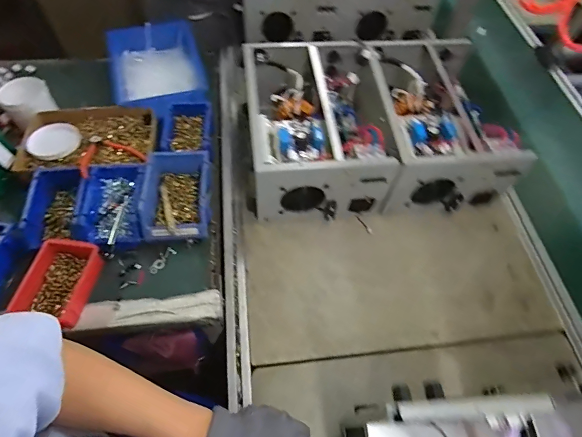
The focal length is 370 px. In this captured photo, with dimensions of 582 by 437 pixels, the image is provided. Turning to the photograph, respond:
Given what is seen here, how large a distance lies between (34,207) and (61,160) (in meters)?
0.132

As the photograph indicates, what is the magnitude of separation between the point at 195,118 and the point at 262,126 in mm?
227

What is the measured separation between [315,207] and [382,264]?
0.602ft

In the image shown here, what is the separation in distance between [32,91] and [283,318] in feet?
2.404

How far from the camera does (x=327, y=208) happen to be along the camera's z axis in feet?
2.458

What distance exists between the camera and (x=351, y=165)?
65.9cm

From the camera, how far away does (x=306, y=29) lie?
1.034m

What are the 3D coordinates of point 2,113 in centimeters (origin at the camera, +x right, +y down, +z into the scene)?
(-66.4, -24.2, 84.2)

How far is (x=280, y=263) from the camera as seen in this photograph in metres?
0.729

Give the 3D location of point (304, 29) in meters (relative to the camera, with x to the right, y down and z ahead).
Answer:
(0.037, -0.533, 1.033)

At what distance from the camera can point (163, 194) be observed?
2.443ft

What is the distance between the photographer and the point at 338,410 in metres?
0.595

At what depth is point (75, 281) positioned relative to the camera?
66.1 centimetres

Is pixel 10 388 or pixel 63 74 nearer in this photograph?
pixel 10 388

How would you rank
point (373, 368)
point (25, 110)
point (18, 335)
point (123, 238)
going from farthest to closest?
point (25, 110) > point (123, 238) > point (373, 368) > point (18, 335)

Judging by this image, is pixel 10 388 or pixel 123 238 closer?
pixel 10 388

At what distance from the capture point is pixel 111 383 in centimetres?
37.7

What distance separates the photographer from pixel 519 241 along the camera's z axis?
0.787 m

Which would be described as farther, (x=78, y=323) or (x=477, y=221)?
(x=477, y=221)

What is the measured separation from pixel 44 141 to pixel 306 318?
2.179 ft

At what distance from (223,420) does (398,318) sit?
0.428 m

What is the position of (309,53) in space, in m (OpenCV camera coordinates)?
(0.041, -0.362, 0.804)

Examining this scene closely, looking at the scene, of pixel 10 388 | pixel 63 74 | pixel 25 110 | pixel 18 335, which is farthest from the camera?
pixel 63 74
